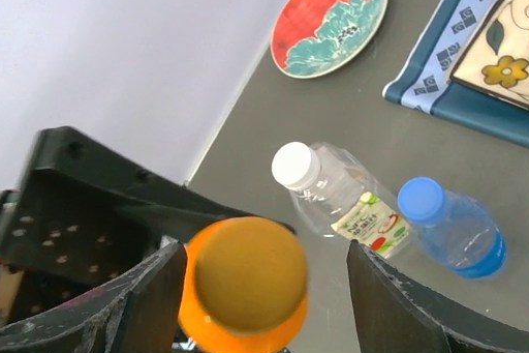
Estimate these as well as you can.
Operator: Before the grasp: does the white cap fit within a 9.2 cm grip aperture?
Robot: Yes
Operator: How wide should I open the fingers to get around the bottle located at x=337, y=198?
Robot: 7.7 cm
